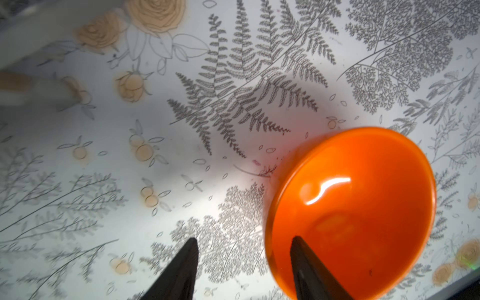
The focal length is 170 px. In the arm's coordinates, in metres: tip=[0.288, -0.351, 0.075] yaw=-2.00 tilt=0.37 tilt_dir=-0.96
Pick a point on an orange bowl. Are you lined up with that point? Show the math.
Orange bowl: at (330, 190)
Going straight down, the gripper lands at: (230, 201)
Offset right in the image ≈ 0.091 m
Offset up in the image ≈ 0.005 m
Image right, in the arm's axes = (cos(yaw), sin(yaw)) = (cos(-2.00), sin(-2.00)) = (-0.416, -0.909)
Image up, in the arm's axes = (-sin(yaw), cos(yaw)) = (0.909, -0.416)
Move = offset right × image right + offset up × image up = 0.091 × (-0.416, -0.909) + 0.005 × (0.909, -0.416) = (-0.033, -0.085) m
Target = tip + move = (0.288, -0.351) + (-0.033, -0.085) = (0.255, -0.436) m
Distance to move = √((-0.033)² + (-0.085)²) = 0.091 m
Lined up (within 0.02 m)? 0.091 ≥ 0.02, so no
